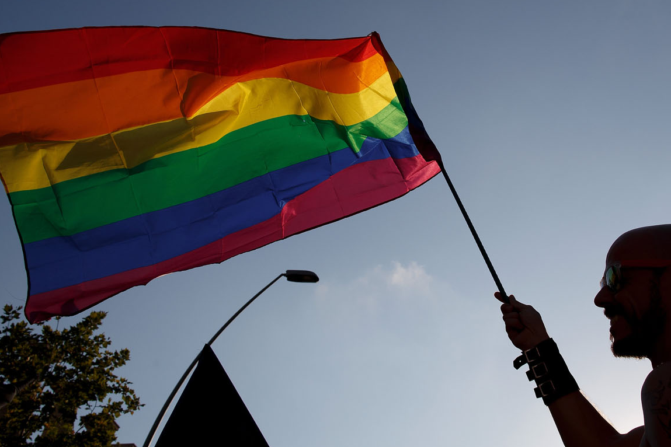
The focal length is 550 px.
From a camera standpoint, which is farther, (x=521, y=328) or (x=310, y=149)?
(x=310, y=149)

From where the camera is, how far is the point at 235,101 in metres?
6.06

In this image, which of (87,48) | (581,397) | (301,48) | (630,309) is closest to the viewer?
(630,309)

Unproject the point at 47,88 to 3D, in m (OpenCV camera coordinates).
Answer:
(-2.76, -1.30, 5.25)

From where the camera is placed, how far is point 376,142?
6511mm

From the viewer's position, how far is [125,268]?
547cm

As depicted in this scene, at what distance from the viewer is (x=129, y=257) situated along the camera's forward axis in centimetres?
552

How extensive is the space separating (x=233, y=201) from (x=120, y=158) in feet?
4.00

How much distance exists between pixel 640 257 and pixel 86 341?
1734 centimetres

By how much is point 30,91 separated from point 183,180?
164 centimetres

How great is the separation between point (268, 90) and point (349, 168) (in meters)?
1.28

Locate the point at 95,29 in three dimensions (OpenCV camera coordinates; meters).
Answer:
(-2.35, -1.90, 5.33)

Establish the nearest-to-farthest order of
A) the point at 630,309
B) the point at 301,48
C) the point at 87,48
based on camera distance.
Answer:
the point at 630,309
the point at 87,48
the point at 301,48

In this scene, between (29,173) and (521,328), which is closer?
(521,328)

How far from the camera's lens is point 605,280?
8.35 feet

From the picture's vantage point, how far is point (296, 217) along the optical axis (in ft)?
19.6

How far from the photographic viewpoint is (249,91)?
20.0 ft

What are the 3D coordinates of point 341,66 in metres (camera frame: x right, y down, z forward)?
(0.08, -1.89, 6.50)

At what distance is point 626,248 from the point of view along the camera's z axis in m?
2.44

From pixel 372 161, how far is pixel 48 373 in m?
14.0

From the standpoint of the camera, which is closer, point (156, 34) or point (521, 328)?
point (521, 328)

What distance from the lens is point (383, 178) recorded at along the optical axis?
632 centimetres

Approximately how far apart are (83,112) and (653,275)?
5114 millimetres
